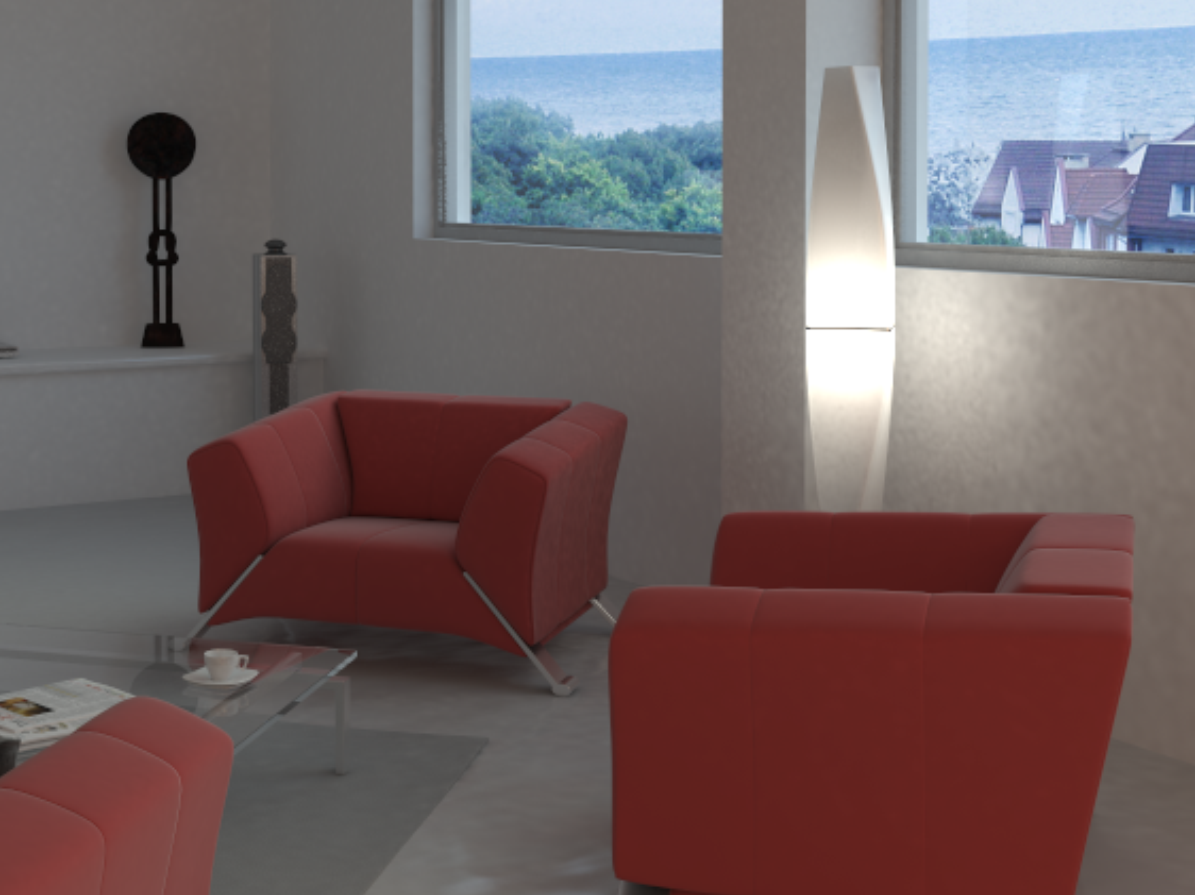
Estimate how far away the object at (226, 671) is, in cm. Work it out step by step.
Edges: (186, 673), (256, 677)
True span ≈ 16.4 cm
Span in the image = √((256 - 186)² + (677 - 673)²) = 70 px
Focal length ≈ 1890 px
Depth = focal length · true span / span in the image = 1890 · 16.4 / 70 = 442.8 cm
